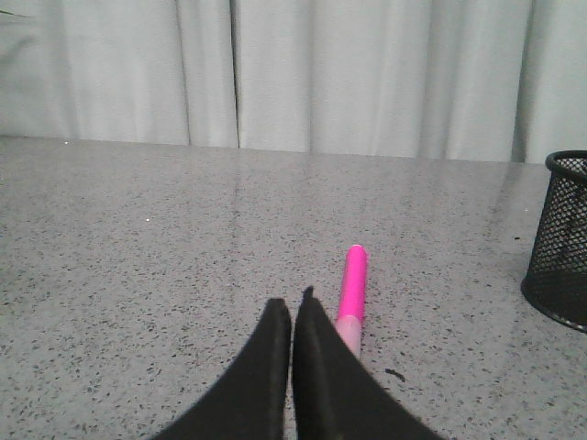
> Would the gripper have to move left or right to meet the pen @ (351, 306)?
right
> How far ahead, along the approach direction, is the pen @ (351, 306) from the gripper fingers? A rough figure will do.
14 cm
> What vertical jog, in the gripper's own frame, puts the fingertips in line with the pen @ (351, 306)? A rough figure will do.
8 cm down
